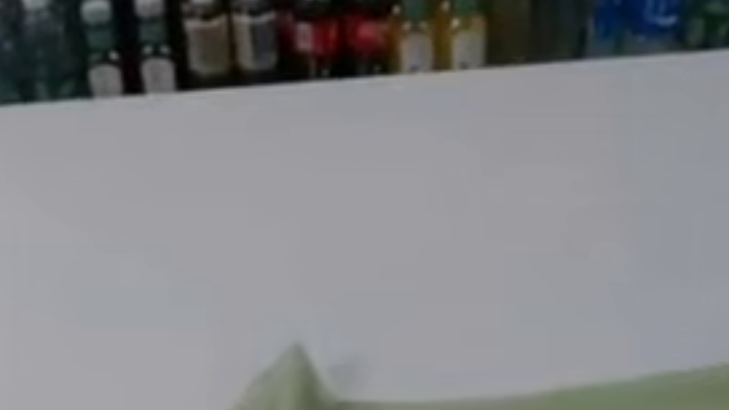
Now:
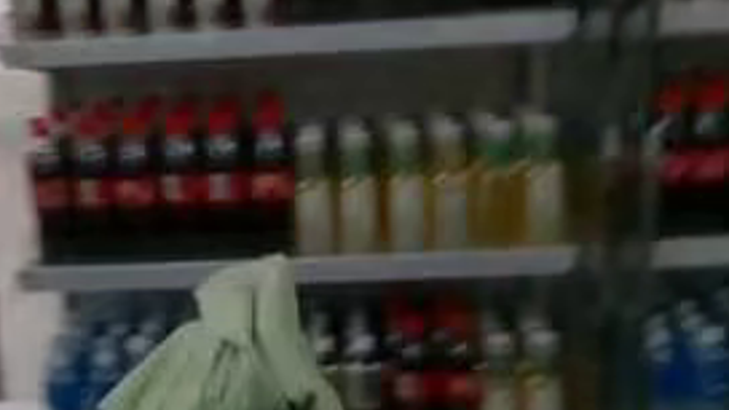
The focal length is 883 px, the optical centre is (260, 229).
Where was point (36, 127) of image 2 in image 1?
out of view
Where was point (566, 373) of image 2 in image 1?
[492, 13]
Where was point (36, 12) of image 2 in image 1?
out of view
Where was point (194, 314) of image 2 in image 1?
out of view
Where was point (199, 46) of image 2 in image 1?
out of view
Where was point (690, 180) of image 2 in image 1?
out of view
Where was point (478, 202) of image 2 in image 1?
out of view
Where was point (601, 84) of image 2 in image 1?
out of view
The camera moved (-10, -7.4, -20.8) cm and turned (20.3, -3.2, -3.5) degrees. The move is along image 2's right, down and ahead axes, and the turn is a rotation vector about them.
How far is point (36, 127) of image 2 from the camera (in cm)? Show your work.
Same point in image 1: out of view, so can't triangulate
Depth by eye ≈ 137.2 cm
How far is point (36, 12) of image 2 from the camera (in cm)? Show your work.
Same point in image 1: out of view, so can't triangulate
Depth by eye ≈ 133.0 cm
